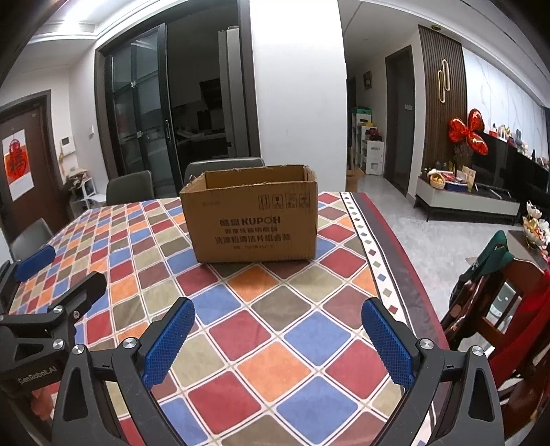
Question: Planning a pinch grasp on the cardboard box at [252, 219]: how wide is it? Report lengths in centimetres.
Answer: My estimate is 22.9 cm.

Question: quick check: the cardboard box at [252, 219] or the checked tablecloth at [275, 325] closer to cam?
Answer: The closer one is the checked tablecloth.

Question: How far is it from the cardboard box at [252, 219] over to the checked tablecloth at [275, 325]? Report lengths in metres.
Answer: Roughly 0.173 m.

